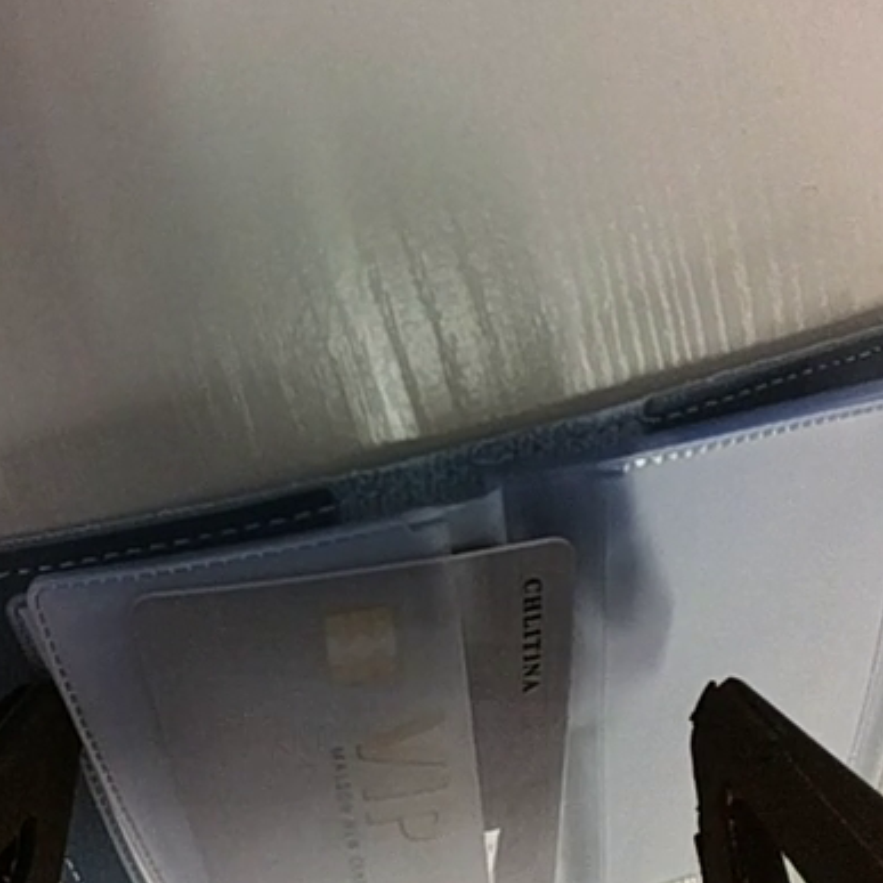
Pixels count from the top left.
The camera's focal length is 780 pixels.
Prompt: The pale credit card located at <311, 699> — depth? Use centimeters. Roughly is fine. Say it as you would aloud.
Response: Nine centimetres

